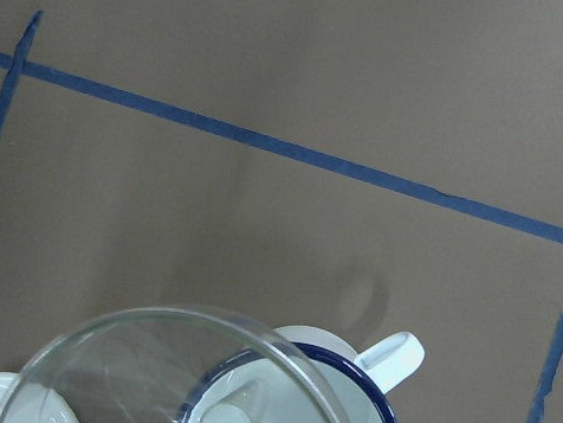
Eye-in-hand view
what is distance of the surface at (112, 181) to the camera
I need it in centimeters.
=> 37.8 centimeters
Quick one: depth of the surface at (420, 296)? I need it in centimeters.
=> 35.2 centimeters
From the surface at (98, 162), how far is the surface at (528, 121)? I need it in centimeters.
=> 28.7 centimeters
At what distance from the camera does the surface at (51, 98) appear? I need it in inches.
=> 15.2 inches
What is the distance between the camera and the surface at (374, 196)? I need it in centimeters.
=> 35.8 centimeters
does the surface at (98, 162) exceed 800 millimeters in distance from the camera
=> No
